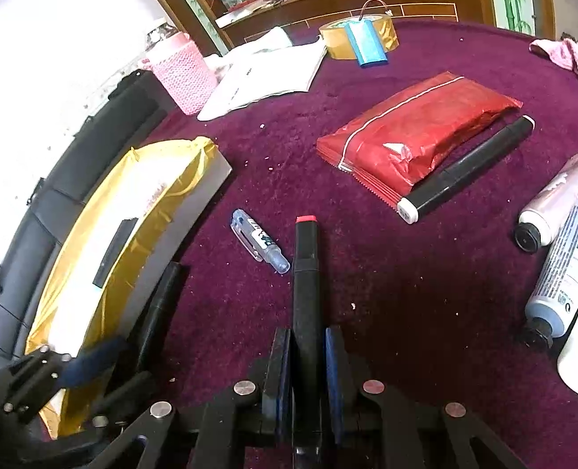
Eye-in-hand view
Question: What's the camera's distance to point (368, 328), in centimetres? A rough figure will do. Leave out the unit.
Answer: 12

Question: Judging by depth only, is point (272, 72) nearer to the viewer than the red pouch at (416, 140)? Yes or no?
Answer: No

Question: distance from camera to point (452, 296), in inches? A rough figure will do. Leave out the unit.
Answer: 4

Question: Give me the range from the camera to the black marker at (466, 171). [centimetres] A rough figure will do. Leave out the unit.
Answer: 14

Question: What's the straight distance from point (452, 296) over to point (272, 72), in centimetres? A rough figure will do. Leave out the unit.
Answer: 38

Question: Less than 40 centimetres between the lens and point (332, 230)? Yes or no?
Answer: Yes

